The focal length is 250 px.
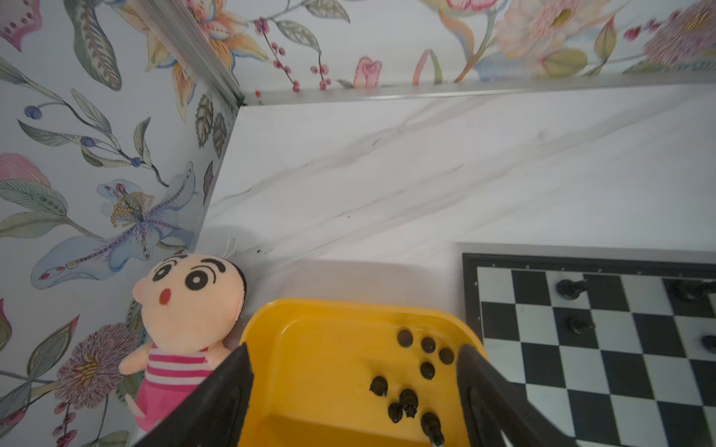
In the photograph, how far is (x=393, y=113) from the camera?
41.9 centimetres

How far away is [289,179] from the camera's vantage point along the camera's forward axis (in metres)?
0.406

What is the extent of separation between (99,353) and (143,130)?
0.934 ft

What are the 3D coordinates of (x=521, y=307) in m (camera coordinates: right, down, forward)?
(0.181, 0.091, 0.271)

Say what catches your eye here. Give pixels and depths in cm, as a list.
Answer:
- yellow tray (348, 308): 26.3 cm

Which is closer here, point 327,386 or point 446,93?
point 327,386

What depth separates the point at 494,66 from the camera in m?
0.416

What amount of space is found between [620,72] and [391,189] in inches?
16.15

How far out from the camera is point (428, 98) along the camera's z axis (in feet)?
1.377

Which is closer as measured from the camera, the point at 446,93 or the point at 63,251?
the point at 63,251

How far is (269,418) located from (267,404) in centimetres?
1.3

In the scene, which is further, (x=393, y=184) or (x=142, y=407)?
(x=393, y=184)

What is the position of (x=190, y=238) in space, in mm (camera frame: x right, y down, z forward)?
(-293, 36, 448)

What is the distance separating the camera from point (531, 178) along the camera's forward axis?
0.342 meters

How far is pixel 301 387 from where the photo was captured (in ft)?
0.965

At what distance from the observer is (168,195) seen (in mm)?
407

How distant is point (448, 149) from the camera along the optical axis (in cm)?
37.9

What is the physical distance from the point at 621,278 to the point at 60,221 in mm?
615
